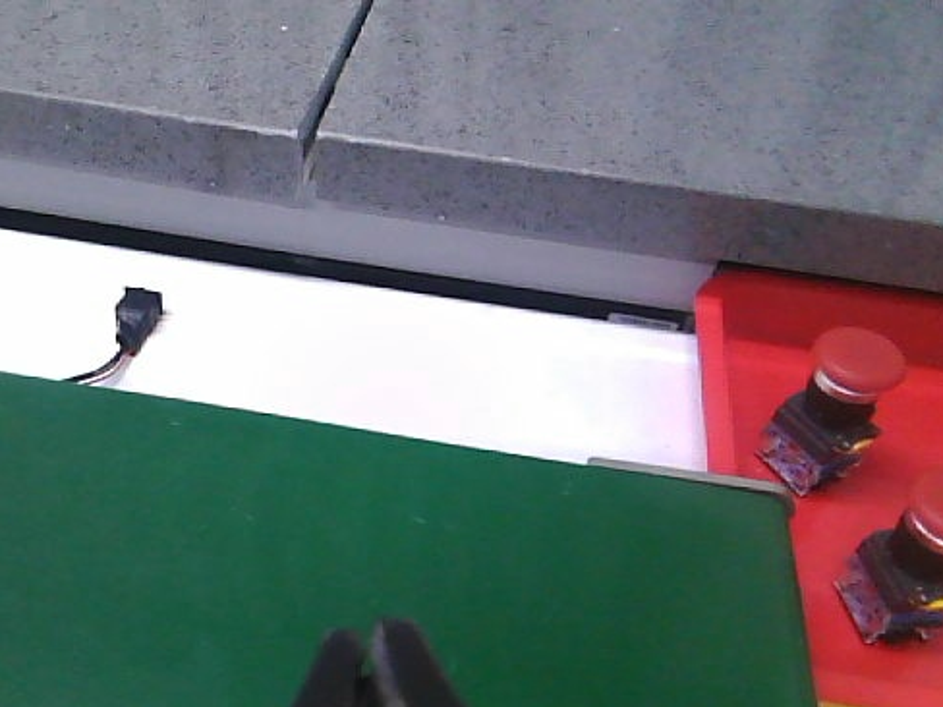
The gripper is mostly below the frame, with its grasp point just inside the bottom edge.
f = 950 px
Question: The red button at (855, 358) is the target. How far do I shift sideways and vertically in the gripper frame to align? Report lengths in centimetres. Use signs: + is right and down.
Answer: 20.4, 3.9

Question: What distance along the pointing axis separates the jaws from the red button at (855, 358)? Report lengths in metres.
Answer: 0.296

